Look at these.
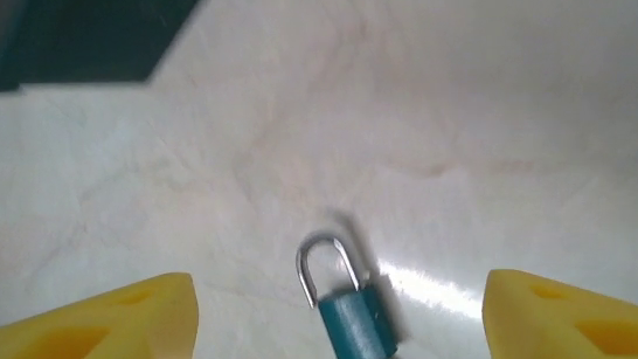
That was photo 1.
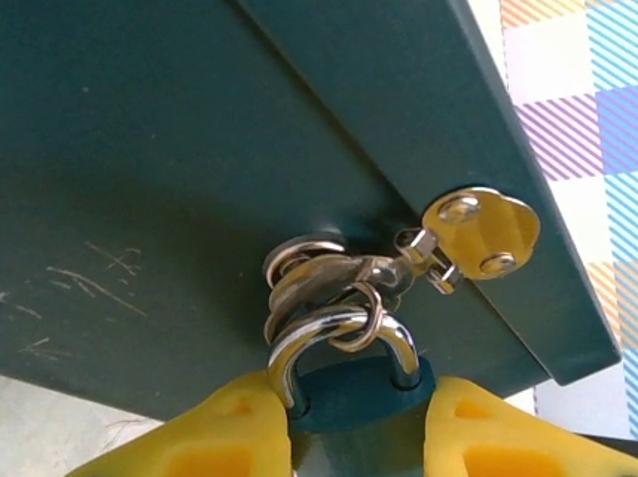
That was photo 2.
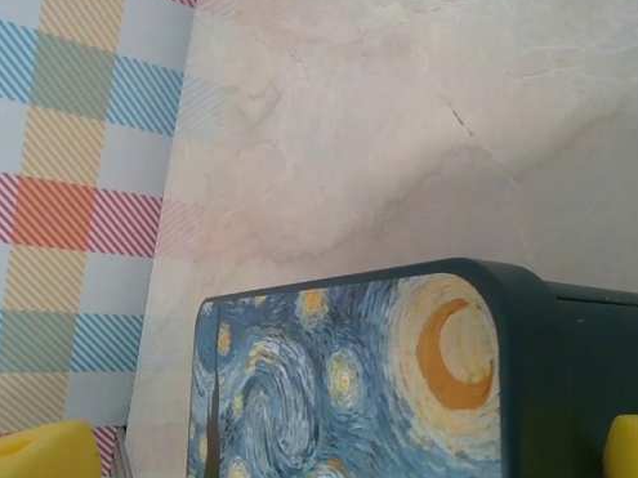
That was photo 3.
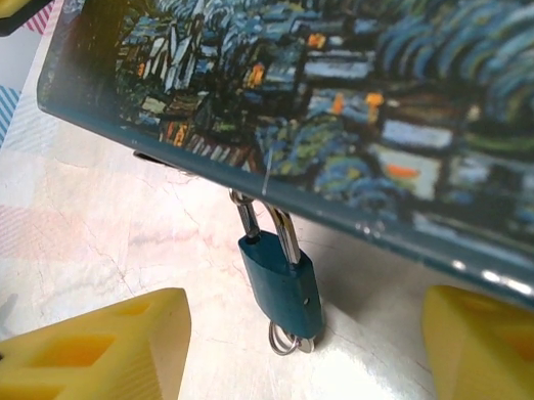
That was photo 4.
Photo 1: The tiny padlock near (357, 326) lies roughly 3.1 inches from the fingertips.
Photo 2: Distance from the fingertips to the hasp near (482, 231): 1.6 inches.
